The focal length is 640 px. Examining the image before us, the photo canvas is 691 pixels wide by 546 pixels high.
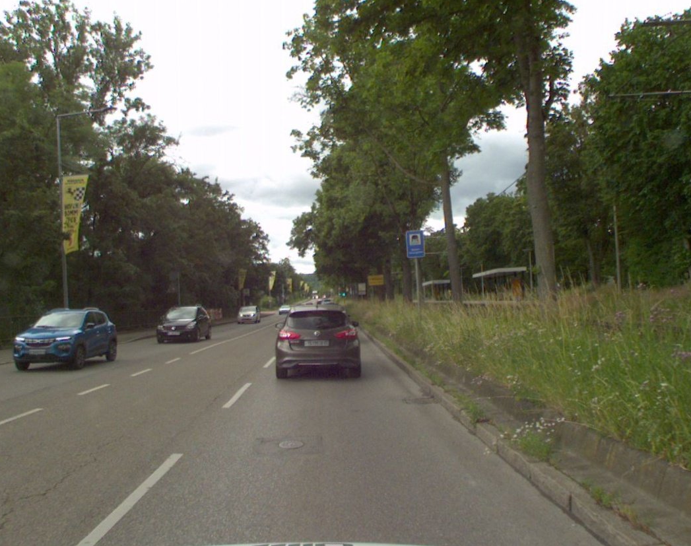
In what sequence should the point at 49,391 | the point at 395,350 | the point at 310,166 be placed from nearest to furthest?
the point at 49,391, the point at 395,350, the point at 310,166

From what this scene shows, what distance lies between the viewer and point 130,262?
131ft

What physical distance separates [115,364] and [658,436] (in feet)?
47.9

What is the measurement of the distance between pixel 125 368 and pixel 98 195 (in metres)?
22.9

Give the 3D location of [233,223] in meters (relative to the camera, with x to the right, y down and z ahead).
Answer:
(-12.01, -5.07, 66.49)

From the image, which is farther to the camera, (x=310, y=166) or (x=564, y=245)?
(x=564, y=245)

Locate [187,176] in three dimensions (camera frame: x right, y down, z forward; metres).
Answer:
(-13.26, -7.74, 51.86)

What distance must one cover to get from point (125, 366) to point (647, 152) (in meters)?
24.5

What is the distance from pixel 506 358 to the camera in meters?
8.37

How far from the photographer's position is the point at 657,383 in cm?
479

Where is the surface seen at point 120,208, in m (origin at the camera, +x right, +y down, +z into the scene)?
(-12.50, -3.44, 34.30)

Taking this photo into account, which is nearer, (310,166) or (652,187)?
(310,166)

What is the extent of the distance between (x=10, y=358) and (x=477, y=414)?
16.5 metres

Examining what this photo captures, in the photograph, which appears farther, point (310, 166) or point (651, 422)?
point (310, 166)

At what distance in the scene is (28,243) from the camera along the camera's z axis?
91.4 ft

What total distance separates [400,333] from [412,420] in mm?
11693

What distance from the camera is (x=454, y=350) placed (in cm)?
1120

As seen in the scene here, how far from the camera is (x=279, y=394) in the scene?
432 inches

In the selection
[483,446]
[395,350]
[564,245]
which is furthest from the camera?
[564,245]

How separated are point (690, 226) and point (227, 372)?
25.0m

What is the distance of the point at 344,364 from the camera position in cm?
1248

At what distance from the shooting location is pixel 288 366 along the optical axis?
1241cm

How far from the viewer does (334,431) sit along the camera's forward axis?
25.2 ft
